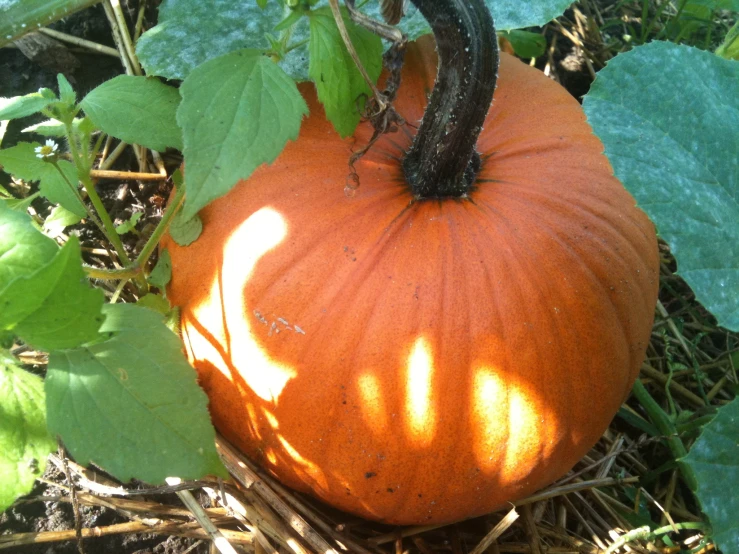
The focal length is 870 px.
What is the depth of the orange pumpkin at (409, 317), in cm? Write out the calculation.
Edge pixels: (169, 286), (658, 286)
True size ≈ 23.6 cm
Size in pixels = 658 - 169 = 489 px
Depth = focal length * true size / size in pixels = 870 * 23.6 / 489 = 42.0 cm
